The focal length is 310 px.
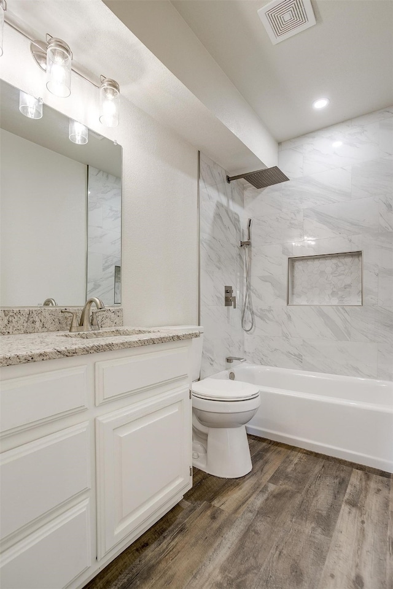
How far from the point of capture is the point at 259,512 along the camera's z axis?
1.51 meters

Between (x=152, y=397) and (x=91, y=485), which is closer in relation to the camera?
(x=91, y=485)

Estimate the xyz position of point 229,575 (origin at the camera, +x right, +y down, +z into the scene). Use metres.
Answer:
(0.13, 1.06, 1.16)

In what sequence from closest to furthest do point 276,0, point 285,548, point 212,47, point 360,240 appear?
point 285,548
point 276,0
point 212,47
point 360,240

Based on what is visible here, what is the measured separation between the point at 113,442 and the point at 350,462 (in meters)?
1.65

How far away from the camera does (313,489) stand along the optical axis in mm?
1700

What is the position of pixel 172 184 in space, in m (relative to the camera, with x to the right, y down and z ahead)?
(-0.18, -0.82, 2.29)

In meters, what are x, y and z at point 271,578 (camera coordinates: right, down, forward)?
(0.28, 1.07, 1.15)

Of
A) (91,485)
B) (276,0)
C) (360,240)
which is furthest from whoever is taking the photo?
(360,240)

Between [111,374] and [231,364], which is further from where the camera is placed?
[231,364]

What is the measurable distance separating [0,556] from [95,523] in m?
0.32

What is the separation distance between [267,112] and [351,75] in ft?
2.10

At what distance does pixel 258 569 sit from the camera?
1.19 meters

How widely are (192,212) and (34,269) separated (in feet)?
4.53

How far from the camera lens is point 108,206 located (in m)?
1.82

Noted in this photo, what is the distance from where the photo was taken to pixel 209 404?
1.83 metres

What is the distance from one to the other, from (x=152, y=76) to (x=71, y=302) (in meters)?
1.33

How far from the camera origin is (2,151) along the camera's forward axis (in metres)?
1.36

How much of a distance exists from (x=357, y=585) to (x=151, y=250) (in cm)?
190

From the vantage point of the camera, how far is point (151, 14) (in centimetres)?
152

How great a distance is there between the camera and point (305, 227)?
2869 mm

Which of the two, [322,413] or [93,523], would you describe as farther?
[322,413]

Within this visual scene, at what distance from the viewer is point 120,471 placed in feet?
3.80
